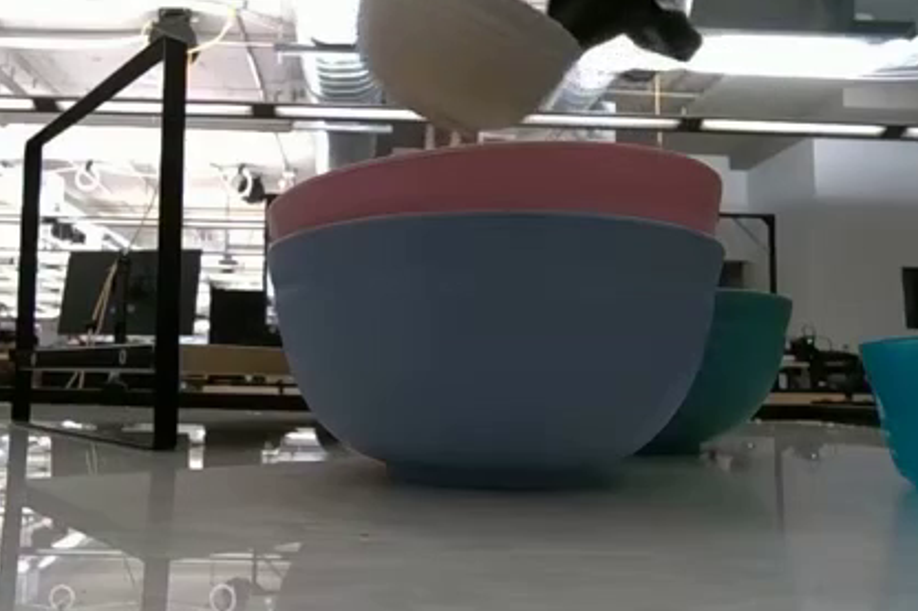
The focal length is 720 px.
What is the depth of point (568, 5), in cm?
47.6
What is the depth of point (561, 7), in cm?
48.6
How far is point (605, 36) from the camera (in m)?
0.49
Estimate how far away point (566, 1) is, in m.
0.48
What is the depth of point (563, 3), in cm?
48.6
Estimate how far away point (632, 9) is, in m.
0.48
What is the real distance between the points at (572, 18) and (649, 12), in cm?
7.5
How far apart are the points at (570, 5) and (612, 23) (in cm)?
3.4
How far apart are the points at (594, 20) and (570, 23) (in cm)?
2.6
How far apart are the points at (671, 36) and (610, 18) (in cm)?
5.4
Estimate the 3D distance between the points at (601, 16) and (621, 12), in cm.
1.5
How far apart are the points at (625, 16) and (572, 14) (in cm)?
3.9
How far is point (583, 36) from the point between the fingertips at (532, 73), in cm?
4.0
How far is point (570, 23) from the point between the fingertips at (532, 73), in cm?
4.2
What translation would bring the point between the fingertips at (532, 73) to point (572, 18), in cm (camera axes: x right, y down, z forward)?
1.9, -2.7, -3.1
